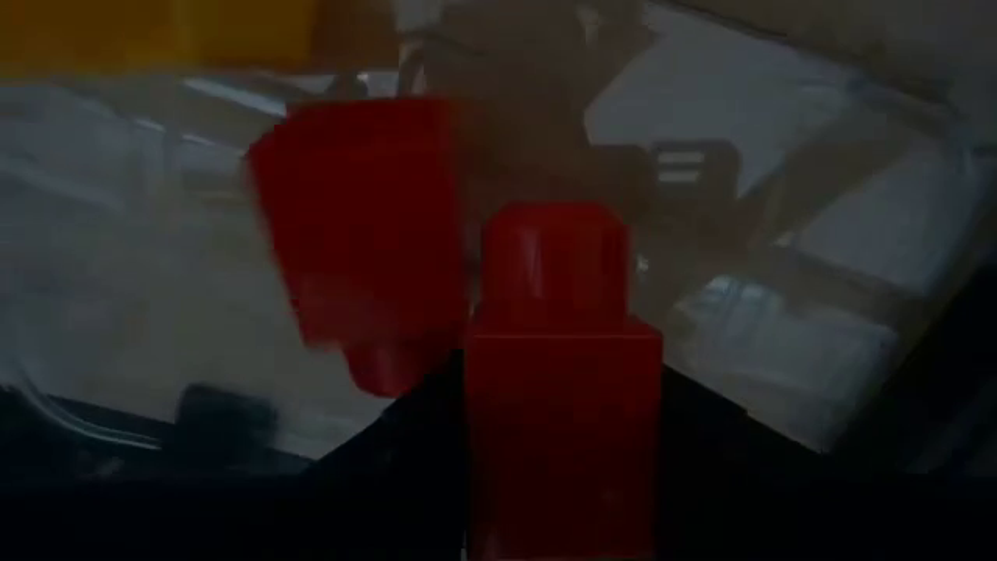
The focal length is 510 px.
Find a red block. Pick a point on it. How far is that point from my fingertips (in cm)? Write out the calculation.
Where the fingertips would meet: pixel (552, 369), depth: about 10.9 cm
Red block: pixel (563, 374), depth: about 7.8 cm
Forward = object depth - fingertip depth = 7.8 - 10.9 = -3.1 cm
Right of the fingertips: about -0.1 cm
Down from the fingertips: about -0.4 cm
Total distance = sqrt(forward^2 + right^2 + down^2) = sqrt((-3.1)^2 + (-0.1)^2 + (-0.4)^2) = 3.1 cm
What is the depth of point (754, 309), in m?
0.135
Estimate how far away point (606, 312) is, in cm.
8.5
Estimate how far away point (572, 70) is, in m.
0.109
